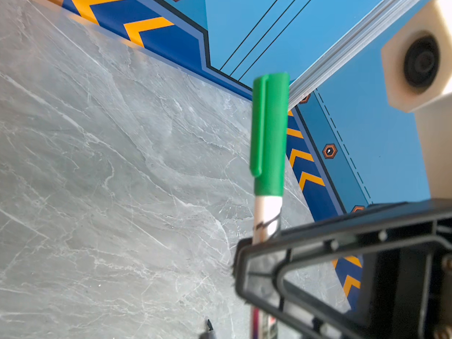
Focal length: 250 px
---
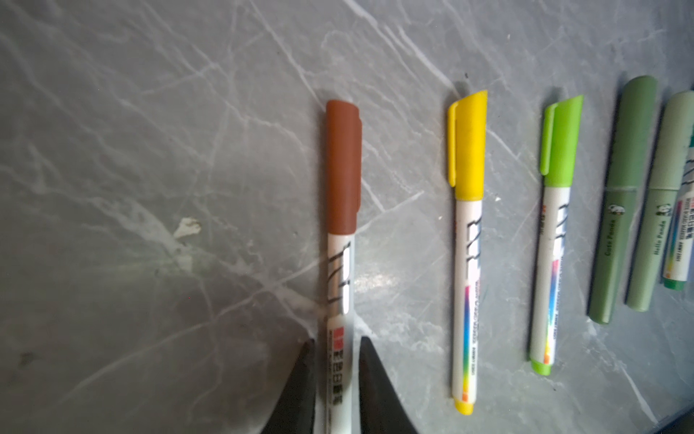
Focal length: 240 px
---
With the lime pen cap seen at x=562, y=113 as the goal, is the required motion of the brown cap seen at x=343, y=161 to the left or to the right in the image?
right

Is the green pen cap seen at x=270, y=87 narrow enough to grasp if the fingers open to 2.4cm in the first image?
Yep

